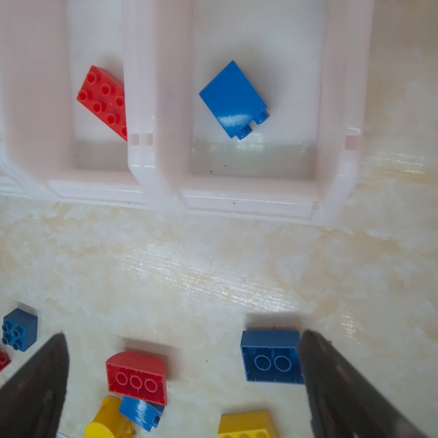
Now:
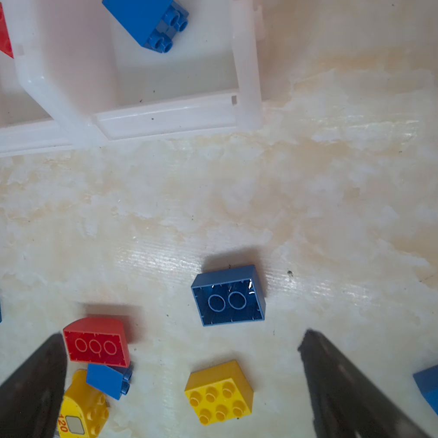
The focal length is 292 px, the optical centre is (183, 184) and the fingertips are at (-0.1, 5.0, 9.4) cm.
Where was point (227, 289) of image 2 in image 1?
[274, 352]
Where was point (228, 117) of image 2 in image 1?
[303, 213]
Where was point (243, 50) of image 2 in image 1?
[345, 184]
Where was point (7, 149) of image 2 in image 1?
[80, 197]
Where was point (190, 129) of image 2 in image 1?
[264, 215]
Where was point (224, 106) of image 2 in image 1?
[305, 207]
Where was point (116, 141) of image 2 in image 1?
[192, 211]
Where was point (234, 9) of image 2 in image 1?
[345, 155]
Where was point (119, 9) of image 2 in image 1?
[213, 101]
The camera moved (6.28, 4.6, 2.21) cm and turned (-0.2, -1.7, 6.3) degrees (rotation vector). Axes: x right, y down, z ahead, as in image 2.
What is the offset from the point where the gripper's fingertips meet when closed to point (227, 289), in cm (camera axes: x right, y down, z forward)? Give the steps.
Same point in image 1: (274, 352)
Lens distortion: small
With the camera's turn undone = (274, 352) rotated by (0.2, 1.7, -6.3) degrees = (301, 341)
Shift in x = 301 - 227 = 74 px
Pixels from centre = 301 - 183 = 118 px
Depth = (focal length · move right - pixels from centre · move ahead) / shift = (292 · 6.28 - 118 · 2.21) / 74 = (1833.76 - 260.78) / 74 = 1572.98 / 74 = 21.3 cm
Right of the camera ≈ 3.2 cm
Down from the camera ≈ 7.1 cm
From the fingertips = (right, down, depth) - fingertips = (3.2, 7.1, 21.3) - (-0.1, 5.0, 9.4) = (3.3, 2.1, 11.9) cm
Would the fingertips close on that exact spot? no
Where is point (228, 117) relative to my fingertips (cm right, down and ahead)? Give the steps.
Same point in image 1: (303, 213)
Lens distortion: small
With the camera's turn undone = (303, 213) rotated by (0.2, 1.7, -6.3) degrees = (316, 198)
Shift in x = 316 - 228 = 88 px
Pixels from centre = 316 - 183 = 133 px
Depth = (focal length · move right - pixels from centre · move ahead) / shift = (292 · 6.28 - 133 · 2.21) / 88 = (1833.76 - 293.93) / 88 = 1539.83 / 88 = 17.5 cm
Right of the camera ≈ 2.7 cm
Down from the camera ≈ -3.8 cm
From the fingertips = (right, down, depth) - fingertips = (2.7, -3.8, 17.5) - (-0.1, 5.0, 9.4) = (2.8, -8.8, 8.1) cm
Would the fingertips close on that exact spot? no
